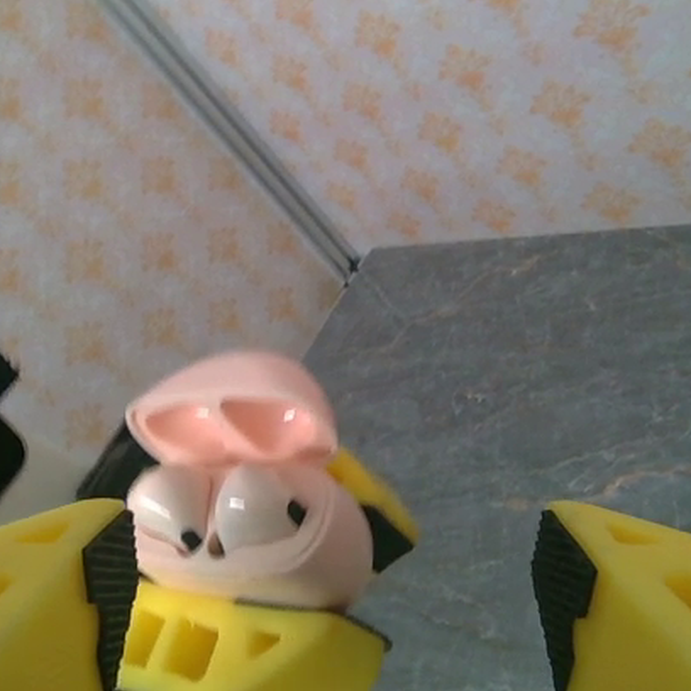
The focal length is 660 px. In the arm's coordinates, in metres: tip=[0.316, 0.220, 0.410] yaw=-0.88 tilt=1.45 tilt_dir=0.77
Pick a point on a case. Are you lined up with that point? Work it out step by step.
Case: pixel (249, 534)
Going straight down, the gripper lands: below the picture
Error right in the picture: about -0.022 m
Error up in the picture: about 0.012 m
Picture right, in the arm's axes = (cos(yaw), sin(yaw)) = (cos(-0.88), sin(-0.88)) = (0.637, -0.771)
Picture up, in the arm's axes = (-sin(yaw), cos(yaw)) = (0.771, 0.637)
Move = error right * picture right + error up * picture up = -0.022 * (0.637, -0.771) + 0.012 * (0.771, 0.637) = (-0.005, 0.025) m
Target = tip + move = (0.316, 0.220) + (-0.005, 0.025) = (0.311, 0.245) m
Distance to move = sqrt((-0.005)^2 + 0.025^2) = 0.025 m
Lined up (within 0.02 m)? 0.025 >= 0.02, so no
